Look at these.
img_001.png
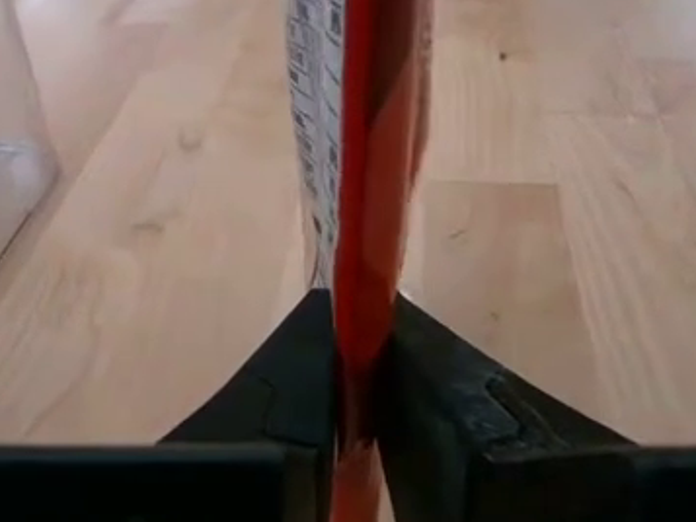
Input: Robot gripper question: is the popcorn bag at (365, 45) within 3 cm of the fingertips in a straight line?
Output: no
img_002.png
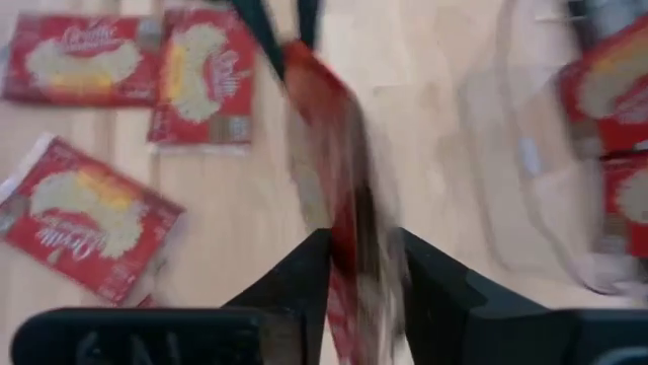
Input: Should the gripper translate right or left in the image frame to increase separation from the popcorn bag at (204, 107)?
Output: right
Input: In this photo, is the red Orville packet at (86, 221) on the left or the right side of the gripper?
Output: left
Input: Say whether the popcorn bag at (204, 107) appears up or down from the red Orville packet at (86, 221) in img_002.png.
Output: up
